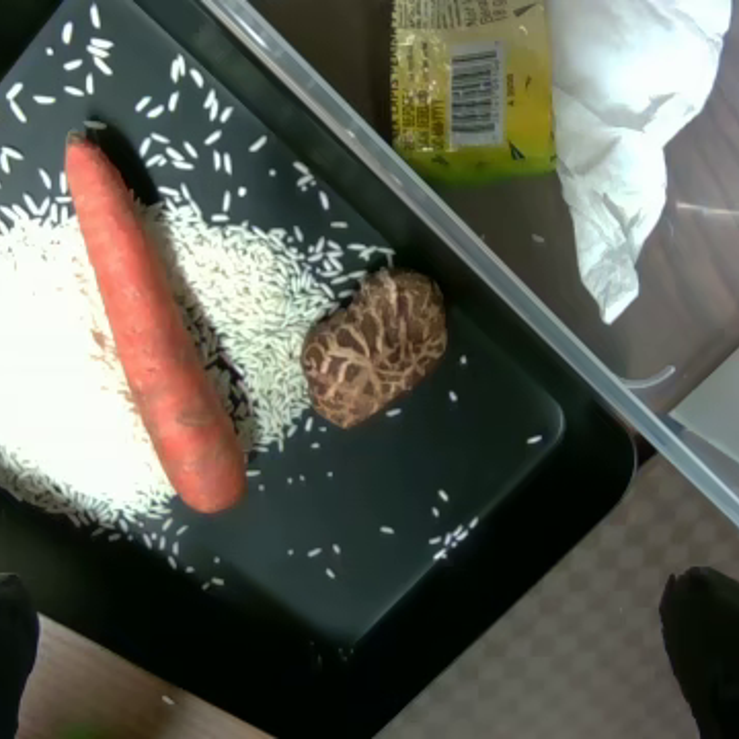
What's the planar correction from the current tool axis to the white napkin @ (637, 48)?
(a) 0.094 m to the left; 0.072 m up
(b) 0.094 m to the right; 0.072 m down
(c) 0.094 m to the right; 0.072 m up
(d) 0.094 m to the left; 0.072 m down

(c)

how much do we shift the wrist sideways to center the fingers on the black tray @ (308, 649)
Answer in metres.

0.019 m to the left

Tell the distance of the fingers tips to the carrot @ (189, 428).
(a) 0.146 m
(b) 0.067 m

(a)

So how far away from us is the black tray in this picture?
(a) 0.100 m
(b) 0.176 m
(c) 0.309 m

(c)

